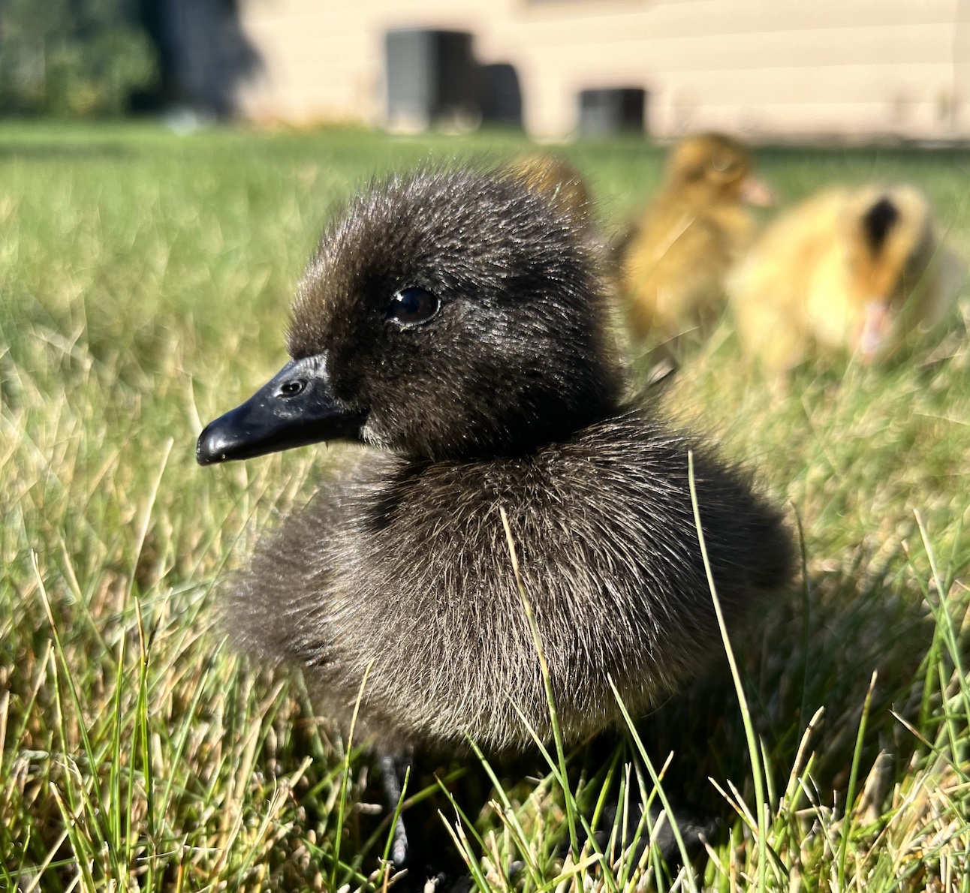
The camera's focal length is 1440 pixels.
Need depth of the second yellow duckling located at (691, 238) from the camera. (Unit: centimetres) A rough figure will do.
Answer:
That's 71 cm.
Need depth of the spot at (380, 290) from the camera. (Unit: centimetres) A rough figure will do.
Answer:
That's 33 cm.
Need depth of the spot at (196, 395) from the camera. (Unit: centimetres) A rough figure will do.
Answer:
That's 55 cm.
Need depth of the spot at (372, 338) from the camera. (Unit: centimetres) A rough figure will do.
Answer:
That's 34 cm.
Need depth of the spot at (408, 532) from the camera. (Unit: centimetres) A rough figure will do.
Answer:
That's 34 cm.
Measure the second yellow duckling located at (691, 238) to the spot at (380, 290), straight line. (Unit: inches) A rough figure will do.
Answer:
Best guess: 16 in.
